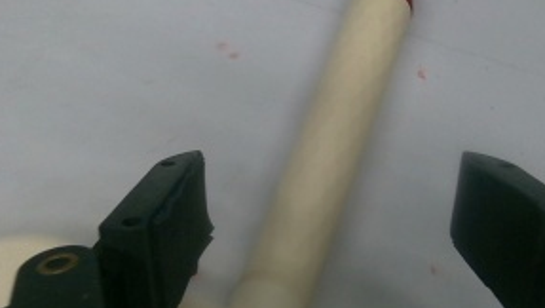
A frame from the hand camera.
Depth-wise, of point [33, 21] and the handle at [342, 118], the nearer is the handle at [342, 118].
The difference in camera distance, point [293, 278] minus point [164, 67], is -38 millimeters.
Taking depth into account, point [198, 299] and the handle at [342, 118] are 72 millimeters apart.
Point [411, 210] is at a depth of 134 millimeters.
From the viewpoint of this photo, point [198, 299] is 123 millimeters away.
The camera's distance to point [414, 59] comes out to 158 millimeters.
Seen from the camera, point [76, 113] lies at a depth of 146 millimeters.
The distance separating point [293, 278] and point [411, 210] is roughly 47 millimeters.
